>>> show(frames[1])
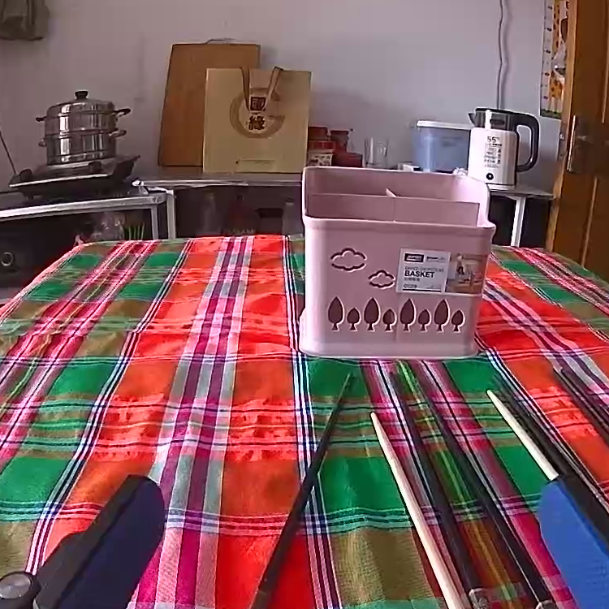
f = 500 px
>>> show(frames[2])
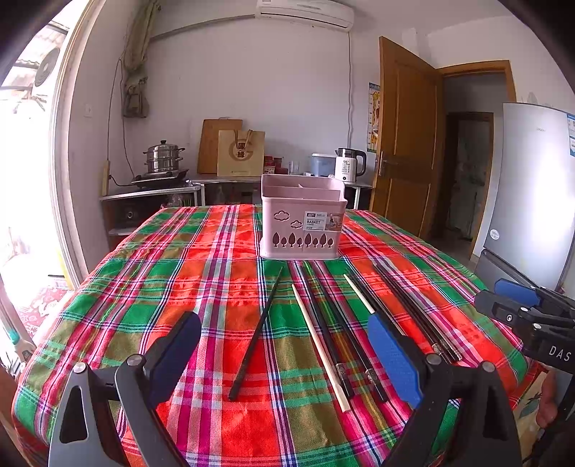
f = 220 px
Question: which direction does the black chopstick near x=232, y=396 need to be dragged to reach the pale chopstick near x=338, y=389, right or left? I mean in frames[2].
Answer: right

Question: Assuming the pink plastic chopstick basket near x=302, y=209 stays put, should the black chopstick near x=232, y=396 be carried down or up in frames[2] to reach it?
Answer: up

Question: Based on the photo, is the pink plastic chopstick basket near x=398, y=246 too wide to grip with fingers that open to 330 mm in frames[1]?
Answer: nope

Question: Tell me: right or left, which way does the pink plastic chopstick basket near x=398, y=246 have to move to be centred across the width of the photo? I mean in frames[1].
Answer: left

